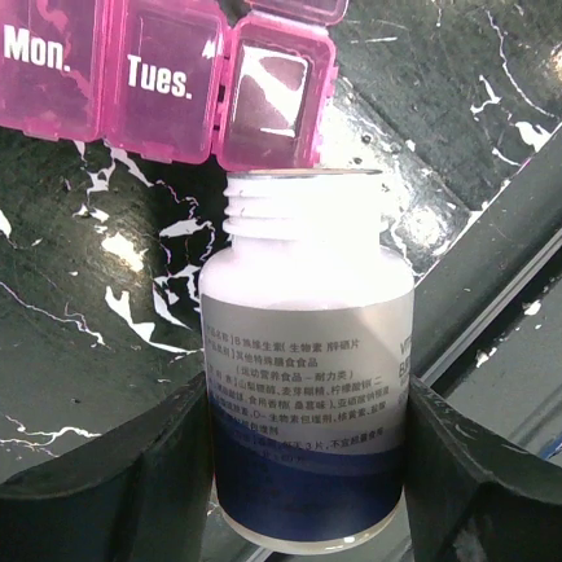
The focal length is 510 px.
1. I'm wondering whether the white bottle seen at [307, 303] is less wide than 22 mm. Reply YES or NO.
NO
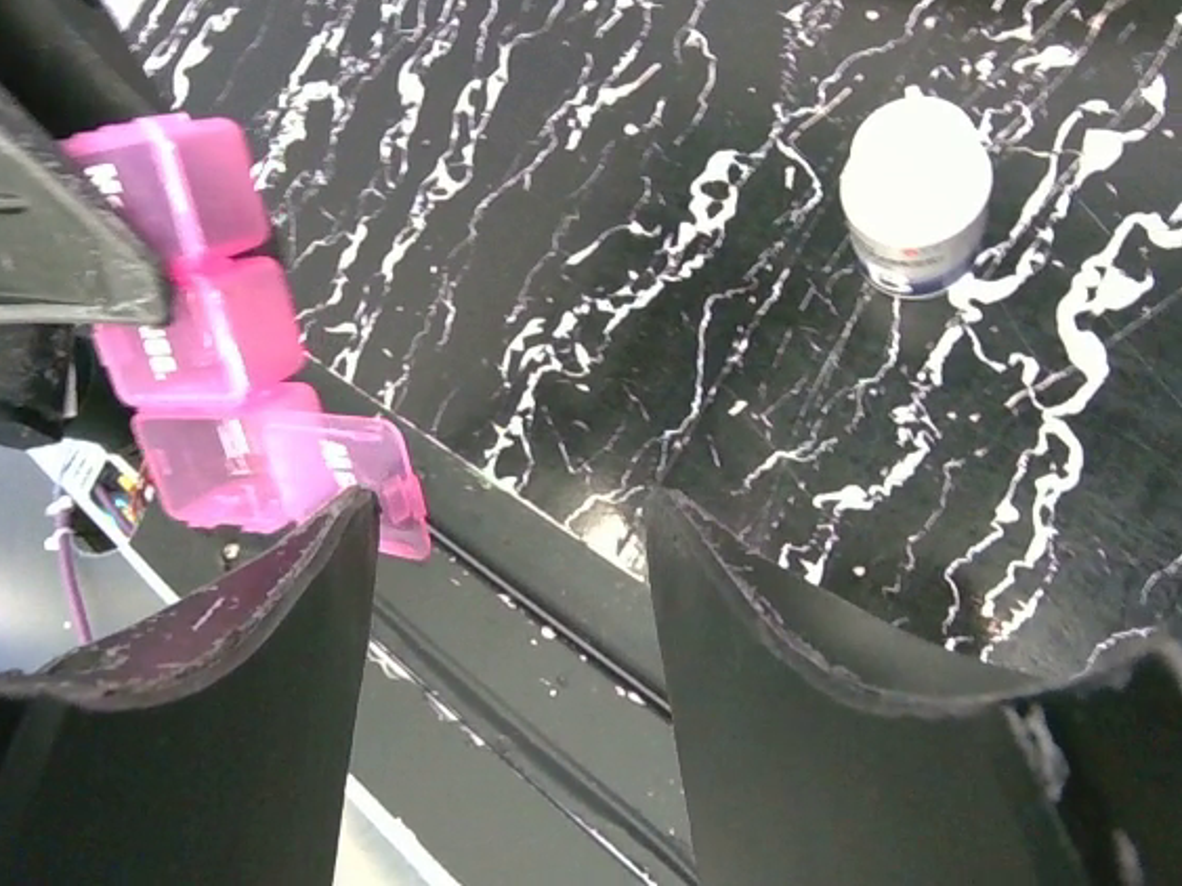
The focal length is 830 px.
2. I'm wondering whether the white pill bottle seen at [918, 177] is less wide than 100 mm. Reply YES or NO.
YES
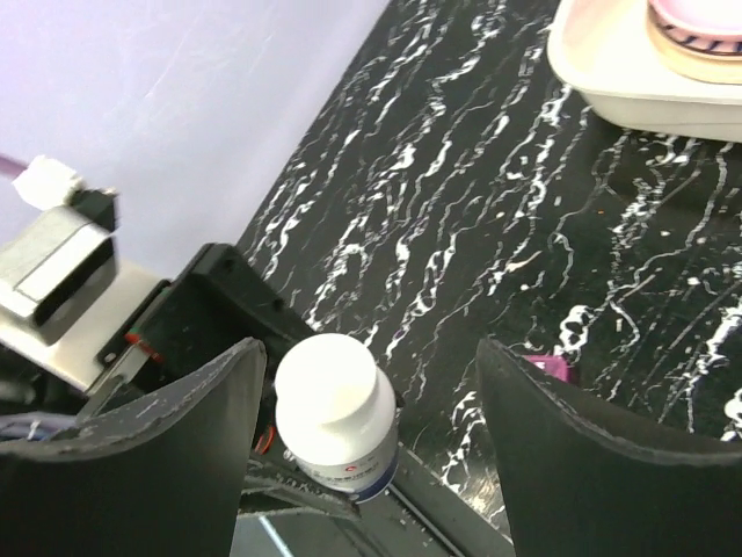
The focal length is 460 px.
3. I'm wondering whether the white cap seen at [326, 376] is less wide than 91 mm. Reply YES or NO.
YES
